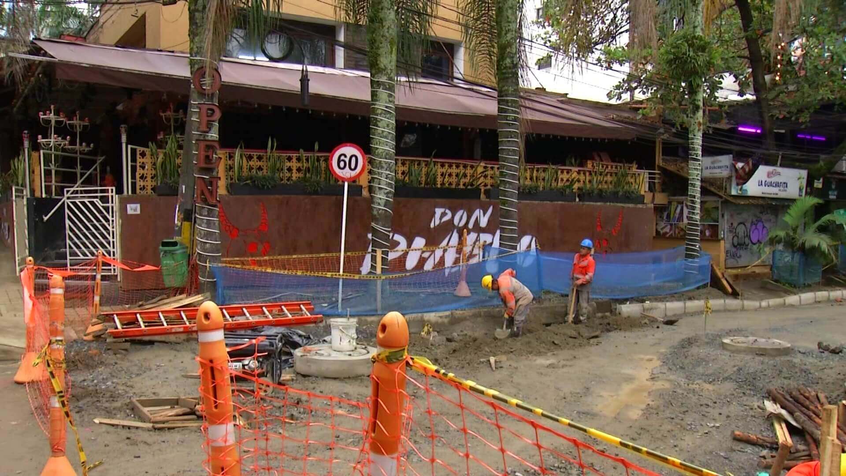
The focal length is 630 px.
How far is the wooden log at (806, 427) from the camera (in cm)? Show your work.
Endpoints: (793, 413), (820, 436)
Actual size ≈ 33.3 cm
Apparent size = √((820 - 793)² + (436 - 413)²) = 35 px
Depth = focal length × actual size / apparent size = 630 × 33.3 / 35 = 599.4 cm
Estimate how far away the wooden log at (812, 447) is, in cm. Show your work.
Endpoints: (808, 432), (817, 459)
Actual size ≈ 25.7 cm
Apparent size = √((817 - 808)² + (459 - 432)²) = 28 px
Depth = focal length × actual size / apparent size = 630 × 25.7 / 28 = 578.2 cm
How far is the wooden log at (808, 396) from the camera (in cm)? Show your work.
Endpoints: (795, 389), (821, 400)
Actual size ≈ 29.7 cm
Apparent size = √((821 - 795)² + (400 - 389)²) = 28 px
Depth = focal length × actual size / apparent size = 630 × 29.7 / 28 = 668.2 cm
